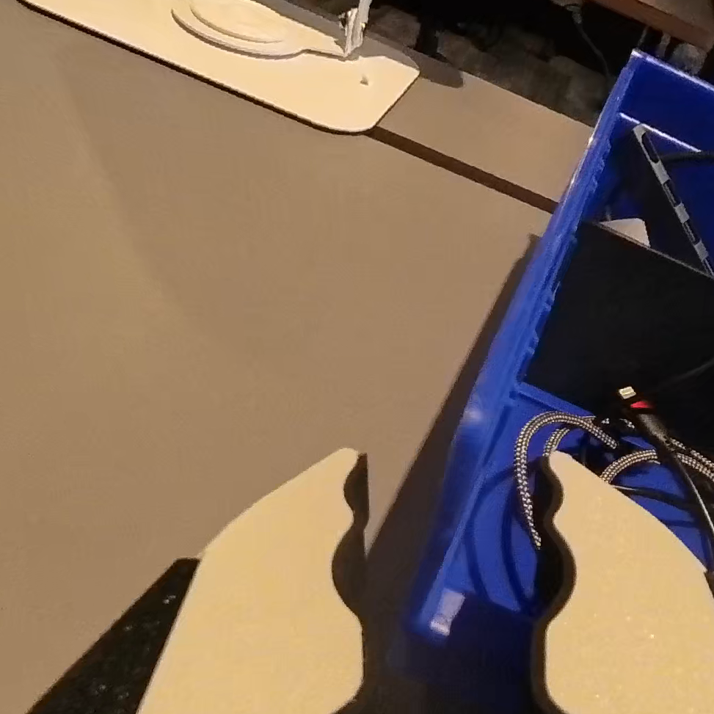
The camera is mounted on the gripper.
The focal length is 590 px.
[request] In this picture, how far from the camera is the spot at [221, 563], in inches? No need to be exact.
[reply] I'd estimate 4 in.
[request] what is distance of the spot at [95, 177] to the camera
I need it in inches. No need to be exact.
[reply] 13 in, roughly.
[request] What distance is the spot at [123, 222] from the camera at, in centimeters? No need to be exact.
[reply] About 30 cm from the camera.
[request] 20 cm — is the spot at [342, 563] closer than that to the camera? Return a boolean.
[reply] True
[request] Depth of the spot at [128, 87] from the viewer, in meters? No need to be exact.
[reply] Roughly 0.40 m from the viewpoint.
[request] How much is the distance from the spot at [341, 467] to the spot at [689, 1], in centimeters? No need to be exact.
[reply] About 182 cm apart.
